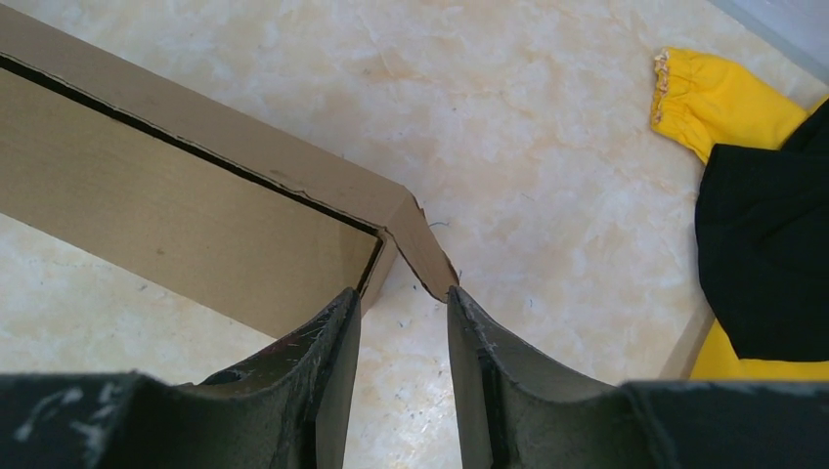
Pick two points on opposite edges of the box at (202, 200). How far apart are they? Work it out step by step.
True span ≈ 8.6 cm
Opposite edges: (164, 286), (242, 114)
Span in the image = √((242 - 164)² + (286 - 114)²) = 189 px
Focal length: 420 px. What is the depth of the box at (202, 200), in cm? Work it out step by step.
Distance from the camera = focal length × true span / span in the image = 420 × 8.6 / 189 = 19.1 cm
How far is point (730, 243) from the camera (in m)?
0.367
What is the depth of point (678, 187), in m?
0.391
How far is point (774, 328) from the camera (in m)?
0.348
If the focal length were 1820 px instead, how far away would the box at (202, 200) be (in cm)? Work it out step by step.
Distance from the camera = focal length × true span / span in the image = 1820 × 8.6 / 189 = 82.8 cm
